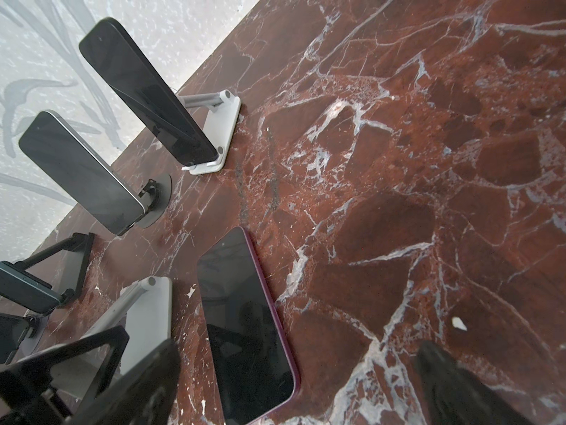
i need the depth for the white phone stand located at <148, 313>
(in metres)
It's roughly 0.276 m from the lens.
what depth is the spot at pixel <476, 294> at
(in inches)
The depth is 5.2 in.
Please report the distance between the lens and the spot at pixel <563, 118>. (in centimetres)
Close to 13.7 cm.
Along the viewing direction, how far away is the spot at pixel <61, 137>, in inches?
Roughly 11.5 in.
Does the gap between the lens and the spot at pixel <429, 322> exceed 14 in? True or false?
False.
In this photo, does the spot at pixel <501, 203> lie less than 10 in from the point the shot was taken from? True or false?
True.
